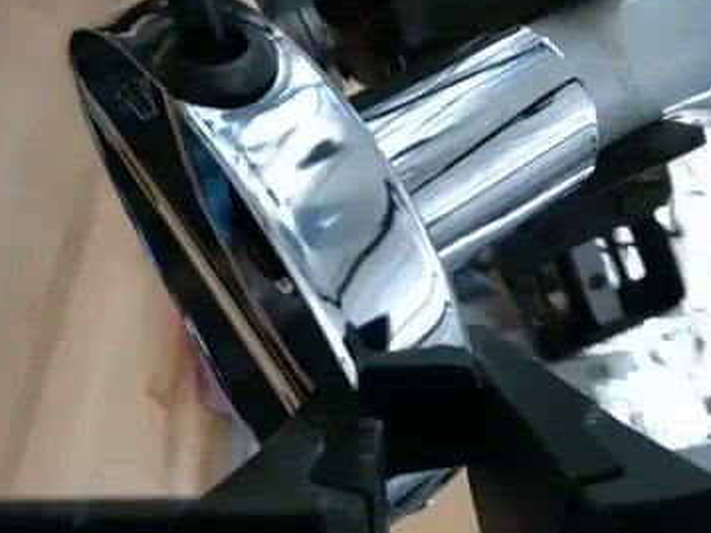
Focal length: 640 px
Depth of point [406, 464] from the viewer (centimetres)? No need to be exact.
About 9 cm from the camera.

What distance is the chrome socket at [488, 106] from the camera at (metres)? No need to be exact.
0.14 m.

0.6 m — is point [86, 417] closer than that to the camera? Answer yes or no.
Yes.

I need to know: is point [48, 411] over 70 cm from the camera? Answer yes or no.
No.

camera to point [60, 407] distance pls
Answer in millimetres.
The camera is 313 mm from point [60, 407].

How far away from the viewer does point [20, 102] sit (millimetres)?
Maybe 331 mm.

